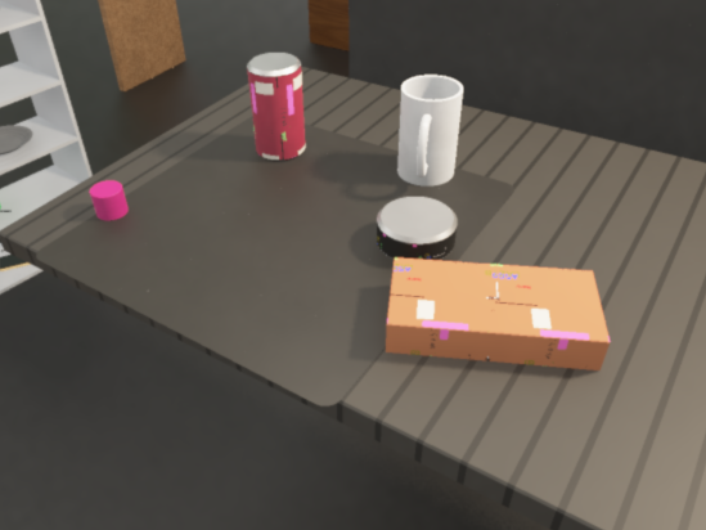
Work out how far the box near x=497, y=314 is from the camera's viewpoint. Use m. Just the number.
0.59
I'd like the distance from the camera to the cylinder near x=108, y=200. Use m. Just the number.
0.75
Range to the spot at x=436, y=461? Use m. Just the number.
0.53
Is the spot at x=297, y=129 in front of the spot at x=449, y=305, as seen from the camera?
No
Tell me the distance from the viewpoint to the mug near x=428, y=129. Use m. Just the number.
0.77
